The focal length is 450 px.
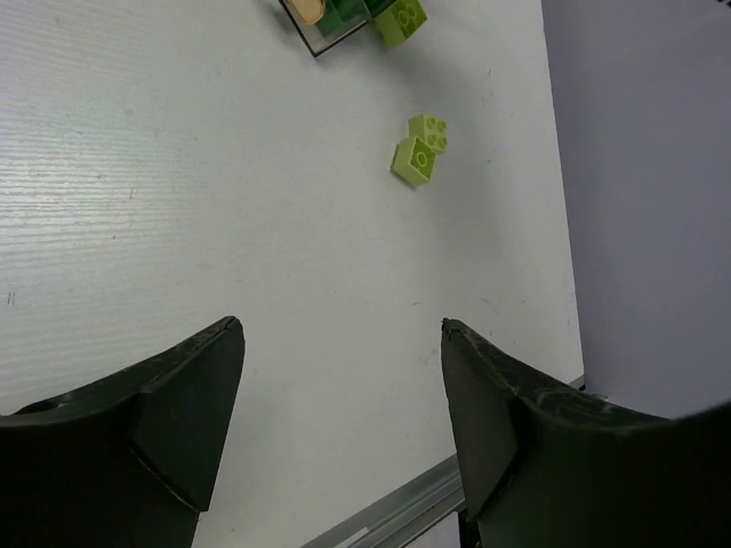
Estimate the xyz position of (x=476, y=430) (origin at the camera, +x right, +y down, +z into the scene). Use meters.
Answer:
(0.028, 0.035, 0.104)

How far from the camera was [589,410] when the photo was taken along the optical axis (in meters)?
0.074

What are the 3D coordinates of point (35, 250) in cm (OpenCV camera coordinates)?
(-16.5, -1.4, 22.8)

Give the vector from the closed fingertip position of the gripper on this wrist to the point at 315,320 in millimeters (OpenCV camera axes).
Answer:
(-26, 15, 193)

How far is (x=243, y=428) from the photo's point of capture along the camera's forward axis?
29.8cm

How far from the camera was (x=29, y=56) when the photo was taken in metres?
0.231

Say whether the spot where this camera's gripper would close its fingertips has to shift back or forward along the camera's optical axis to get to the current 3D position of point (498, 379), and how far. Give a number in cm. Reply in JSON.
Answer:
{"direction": "back", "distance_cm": 5.8}

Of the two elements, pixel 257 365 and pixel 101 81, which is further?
pixel 257 365

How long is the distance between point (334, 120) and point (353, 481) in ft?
0.958

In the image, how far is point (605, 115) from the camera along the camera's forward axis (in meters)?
0.640

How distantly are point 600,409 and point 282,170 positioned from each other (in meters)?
0.291

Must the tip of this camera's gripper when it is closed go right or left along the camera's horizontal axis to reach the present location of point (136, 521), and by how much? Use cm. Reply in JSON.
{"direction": "left", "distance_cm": 3.4}

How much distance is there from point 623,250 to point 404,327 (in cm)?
42.5

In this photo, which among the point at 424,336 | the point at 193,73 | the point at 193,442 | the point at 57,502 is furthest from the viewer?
the point at 424,336

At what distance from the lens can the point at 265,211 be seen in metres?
0.319

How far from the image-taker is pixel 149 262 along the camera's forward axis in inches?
10.43

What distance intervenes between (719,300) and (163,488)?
69.8cm

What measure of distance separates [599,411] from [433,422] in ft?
1.218

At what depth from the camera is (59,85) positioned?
24.0cm

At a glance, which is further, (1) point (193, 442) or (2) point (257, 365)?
(2) point (257, 365)

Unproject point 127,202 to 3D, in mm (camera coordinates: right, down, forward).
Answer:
(-133, -44, 259)

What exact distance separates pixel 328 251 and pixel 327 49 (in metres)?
0.157

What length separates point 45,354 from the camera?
22.9cm

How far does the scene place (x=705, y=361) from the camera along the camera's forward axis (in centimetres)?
59.0

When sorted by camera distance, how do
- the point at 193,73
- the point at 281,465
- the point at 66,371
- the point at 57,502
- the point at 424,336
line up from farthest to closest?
the point at 424,336 > the point at 281,465 > the point at 193,73 > the point at 66,371 > the point at 57,502

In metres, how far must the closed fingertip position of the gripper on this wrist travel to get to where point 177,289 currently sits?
0.164

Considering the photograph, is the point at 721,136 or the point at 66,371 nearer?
the point at 66,371
